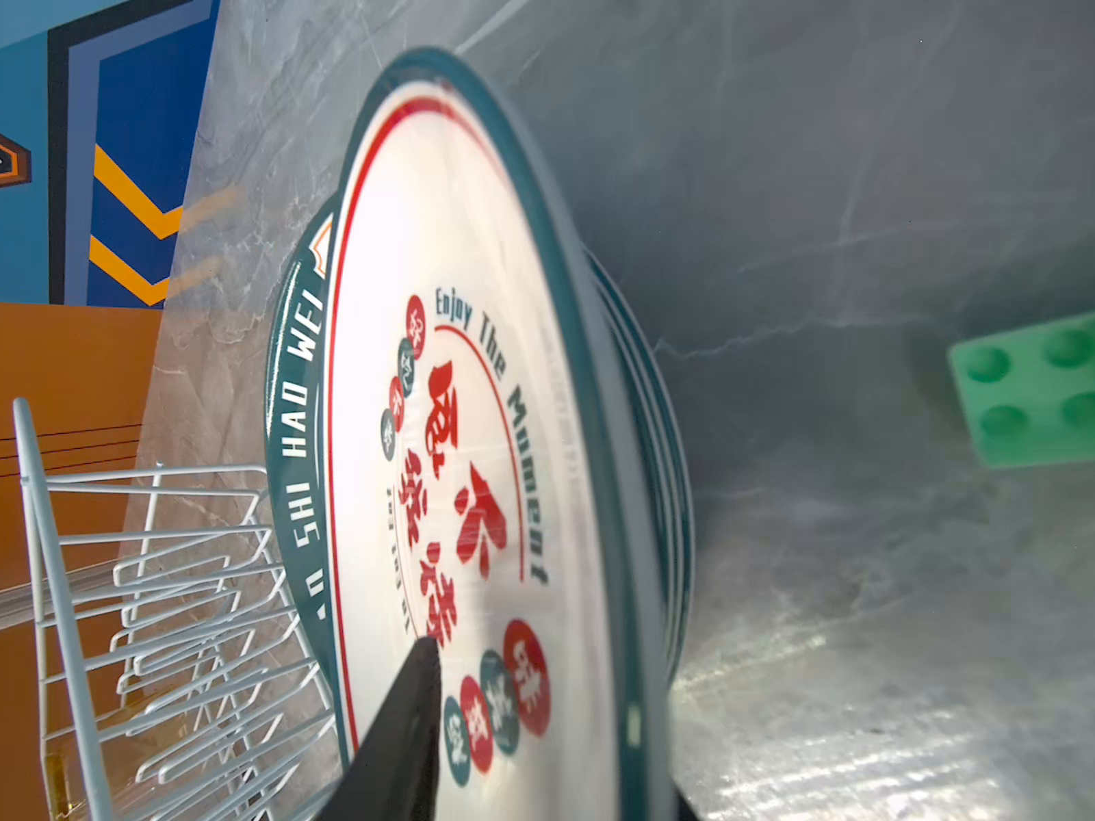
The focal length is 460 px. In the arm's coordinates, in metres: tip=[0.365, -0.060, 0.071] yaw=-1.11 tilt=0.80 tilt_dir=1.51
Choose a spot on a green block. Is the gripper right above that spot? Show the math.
Green block: at (1033, 406)
Going straight down, the gripper lands at: (509, 659)
Offset right in the picture ≈ 0.075 m
Offset up in the picture ≈ 0.051 m
Picture right, in the arm's axes = (cos(yaw), sin(yaw)) = (cos(-1.11), sin(-1.11)) = (0.445, -0.896)
Picture up, in the arm's axes = (-sin(yaw), cos(yaw)) = (0.896, 0.445)
Move = offset right · picture right + offset up · picture up = 0.075 · (0.445, -0.896) + 0.051 · (0.896, 0.445) = (0.079, -0.045) m
New position = tip + move = (0.365, -0.060) + (0.079, -0.045) = (0.444, -0.105) m
Length of the move = √(0.079² + (-0.045)²) = 0.091 m
Lined up (within 0.02 m)? 0.091 ≥ 0.02, so no
